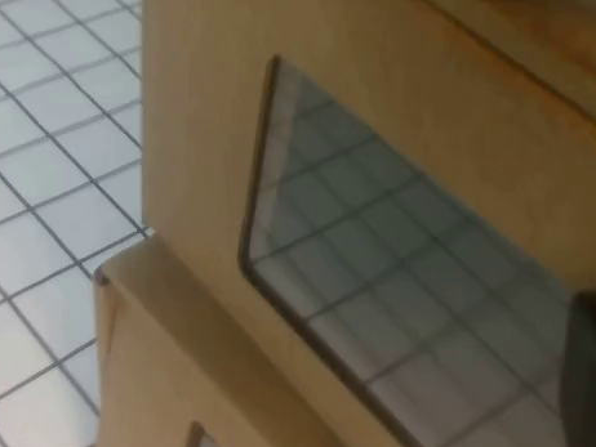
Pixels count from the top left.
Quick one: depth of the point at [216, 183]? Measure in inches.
8.3 in
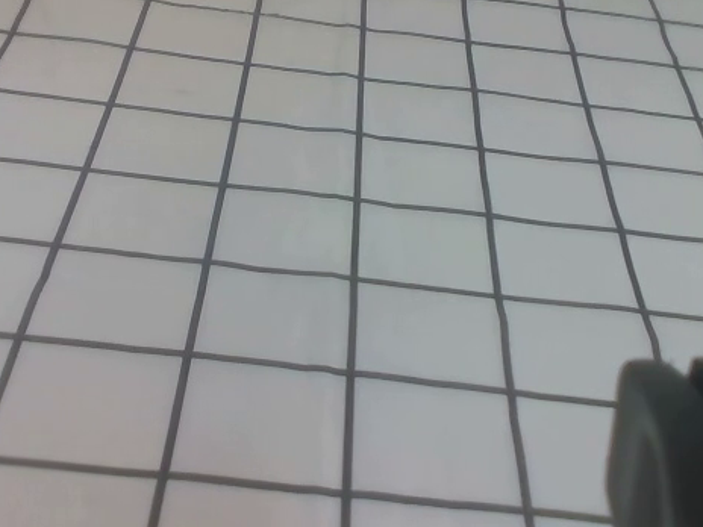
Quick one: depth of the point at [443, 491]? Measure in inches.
9.8 in
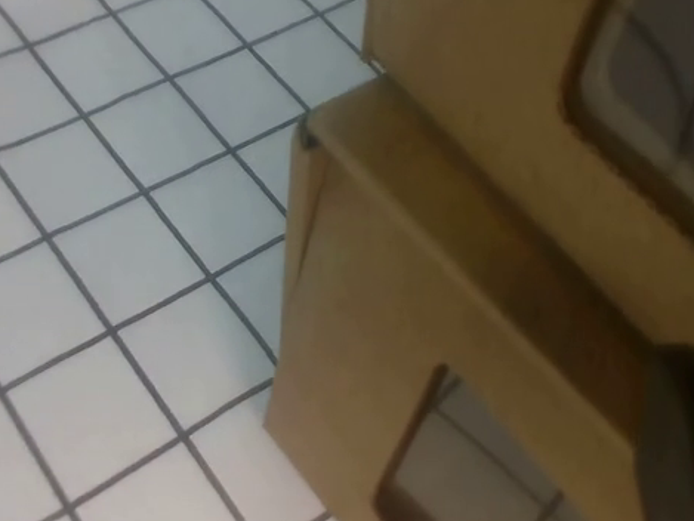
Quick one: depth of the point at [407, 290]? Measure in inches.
7.7 in
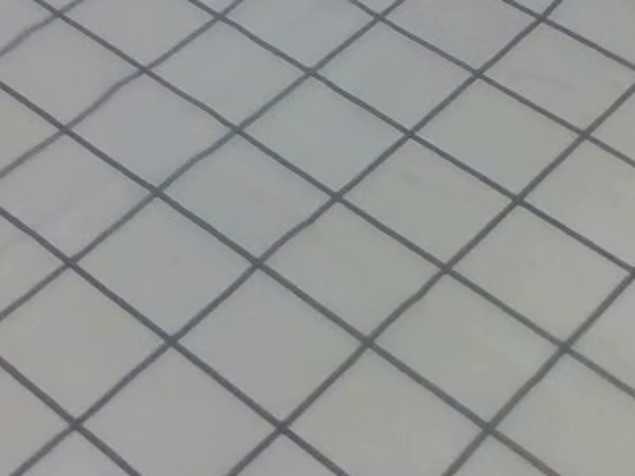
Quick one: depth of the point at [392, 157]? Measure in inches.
17.1 in
